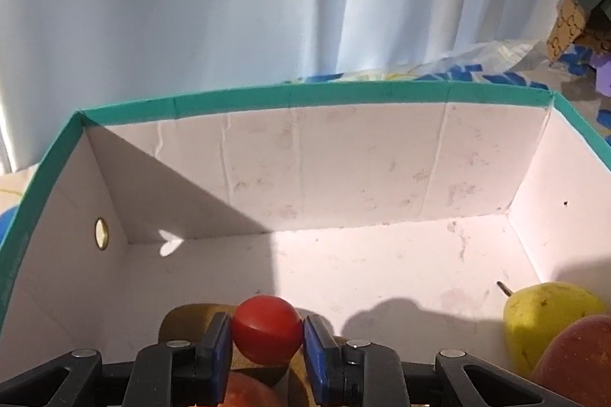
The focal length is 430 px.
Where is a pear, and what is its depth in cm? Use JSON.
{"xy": [540, 312], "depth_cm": 17.8}
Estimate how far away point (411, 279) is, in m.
0.254
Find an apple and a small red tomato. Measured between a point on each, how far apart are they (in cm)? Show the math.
Apple: at (604, 364), depth ~ 10.9 cm
Small red tomato: at (264, 323), depth ~ 13.3 cm
Gap in the image plane ~ 11.9 cm
Depth gap = 13.3 - 10.9 = 2.4 cm
Total distance = sqrt(gap in the image plane**2 + depth gap**2) = sqrt(11.9**2 + 2.4**2) = 12.1 cm
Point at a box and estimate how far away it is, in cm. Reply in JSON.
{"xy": [380, 206], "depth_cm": 27.4}
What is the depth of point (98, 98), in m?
0.356
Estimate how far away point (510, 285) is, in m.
0.243
